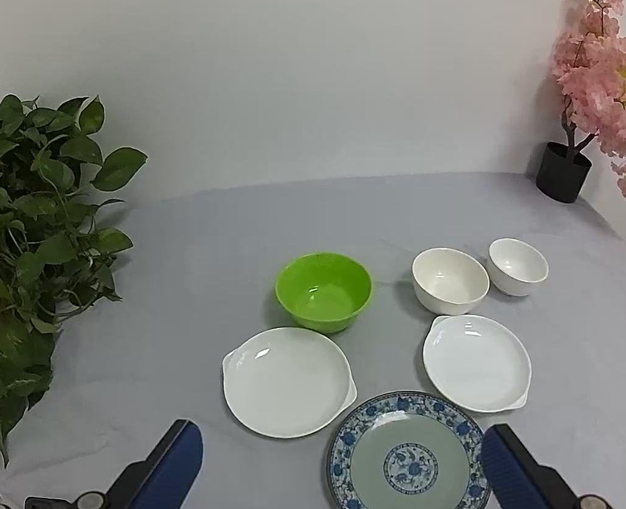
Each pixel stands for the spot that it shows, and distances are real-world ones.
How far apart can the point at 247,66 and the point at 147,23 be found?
7.73 inches

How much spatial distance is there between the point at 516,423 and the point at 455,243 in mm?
316

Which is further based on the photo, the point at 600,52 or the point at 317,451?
the point at 600,52

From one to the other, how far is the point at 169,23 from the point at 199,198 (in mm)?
342

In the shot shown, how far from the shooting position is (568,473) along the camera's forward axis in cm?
29.1

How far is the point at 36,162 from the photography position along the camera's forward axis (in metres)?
0.408

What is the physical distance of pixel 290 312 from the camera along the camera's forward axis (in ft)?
1.428

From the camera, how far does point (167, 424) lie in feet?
1.185

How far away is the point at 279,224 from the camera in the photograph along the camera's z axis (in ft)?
2.051

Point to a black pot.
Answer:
(562, 174)

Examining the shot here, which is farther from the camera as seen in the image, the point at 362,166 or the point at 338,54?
the point at 362,166

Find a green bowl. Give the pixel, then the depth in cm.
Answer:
(324,290), 50.4 cm

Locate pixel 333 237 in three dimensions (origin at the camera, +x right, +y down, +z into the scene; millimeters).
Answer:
(32, -27, 596)

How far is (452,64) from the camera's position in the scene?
0.612m

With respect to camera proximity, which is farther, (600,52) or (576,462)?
(600,52)

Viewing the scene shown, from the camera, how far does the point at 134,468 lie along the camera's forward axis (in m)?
0.074

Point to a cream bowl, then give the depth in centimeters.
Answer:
(450, 281), 52.1 centimeters

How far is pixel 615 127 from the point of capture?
18.49 inches

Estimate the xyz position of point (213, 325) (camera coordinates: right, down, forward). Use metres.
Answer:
(-0.130, 0.088, 0.467)

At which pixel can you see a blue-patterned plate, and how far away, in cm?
(407, 470), 31.9 cm

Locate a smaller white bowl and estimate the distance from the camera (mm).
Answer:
(518, 267), 540 mm

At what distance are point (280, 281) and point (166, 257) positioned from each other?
22.3cm
